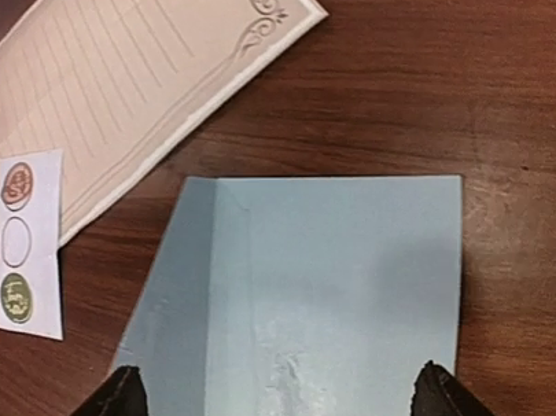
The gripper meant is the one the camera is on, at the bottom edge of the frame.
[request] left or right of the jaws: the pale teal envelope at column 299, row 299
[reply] For the pale teal envelope at column 299, row 299, it's right.
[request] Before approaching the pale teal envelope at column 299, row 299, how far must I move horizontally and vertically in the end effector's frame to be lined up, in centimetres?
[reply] The gripper should go 1.0cm to the right and 5.0cm down.
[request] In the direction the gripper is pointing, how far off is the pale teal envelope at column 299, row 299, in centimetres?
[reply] Close to 8.7cm.
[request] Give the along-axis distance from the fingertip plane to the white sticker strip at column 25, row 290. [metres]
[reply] I'd say 0.133m.
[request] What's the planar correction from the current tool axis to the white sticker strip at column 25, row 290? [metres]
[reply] Go 0.155m to the left and 0.096m down.
